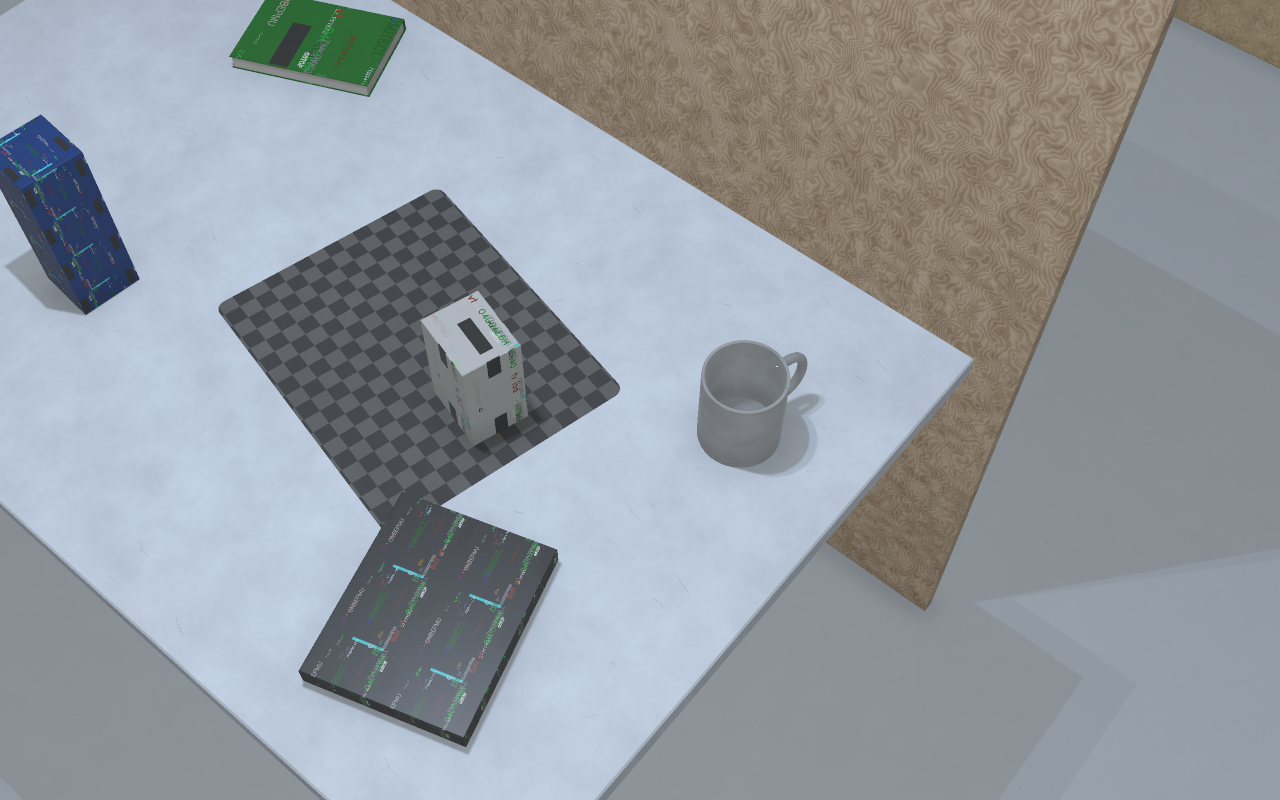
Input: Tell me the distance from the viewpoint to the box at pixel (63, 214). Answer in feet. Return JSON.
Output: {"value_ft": 4.5}
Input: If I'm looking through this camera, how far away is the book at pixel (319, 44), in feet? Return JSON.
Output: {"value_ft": 5.6}
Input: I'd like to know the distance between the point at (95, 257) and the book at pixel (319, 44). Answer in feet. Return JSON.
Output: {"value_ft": 1.3}
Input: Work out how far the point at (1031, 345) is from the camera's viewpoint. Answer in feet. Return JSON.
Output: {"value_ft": 5.5}
